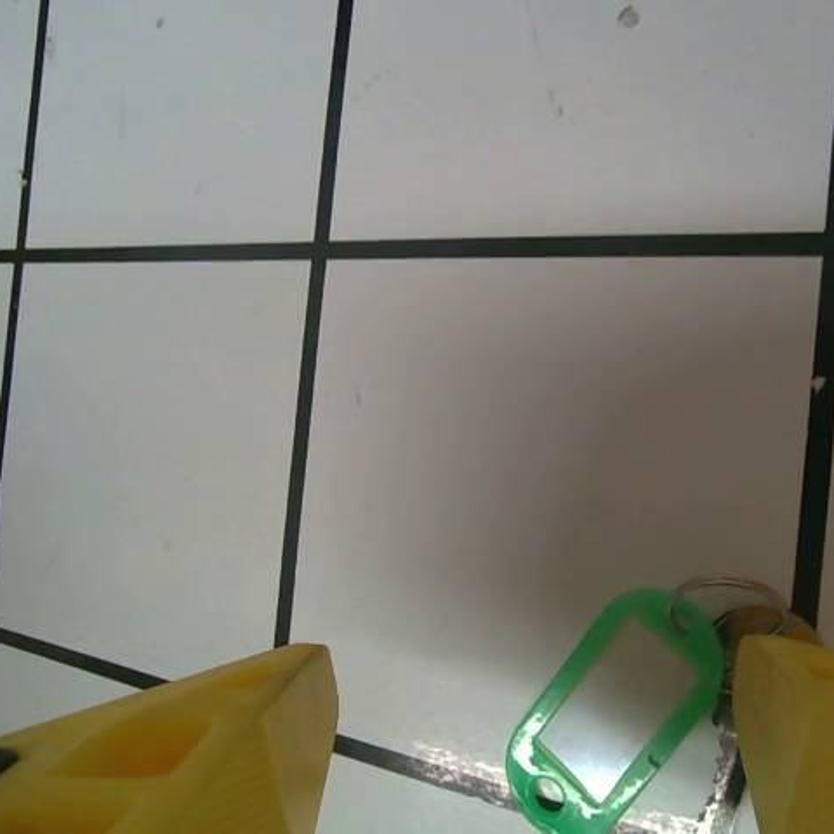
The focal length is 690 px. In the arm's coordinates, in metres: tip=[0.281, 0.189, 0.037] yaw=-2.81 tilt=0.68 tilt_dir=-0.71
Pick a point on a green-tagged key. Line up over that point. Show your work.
Green-tagged key: at (624, 721)
Spot straight below the gripper: (590, 639)
Offset right in the picture ≈ 0.005 m
Offset up in the picture ≈ -0.013 m
Picture right, in the arm's axes = (cos(yaw), sin(yaw)) = (cos(-2.81), sin(-2.81)) = (-0.946, -0.326)
Picture up, in the arm's axes = (-sin(yaw), cos(yaw)) = (0.326, -0.946)
Move = offset right × picture right + offset up × picture up = 0.005 × (-0.946, -0.326) + (-0.013) × (0.326, -0.946) = (-0.009, 0.011) m
Target = tip + move = (0.281, 0.189) + (-0.009, 0.011) = (0.272, 0.200) m
Distance to move = √((-0.009)² + 0.011²) = 0.014 m
Lined up before the move (within 0.02 m)? 0.014 < 0.02, so yes
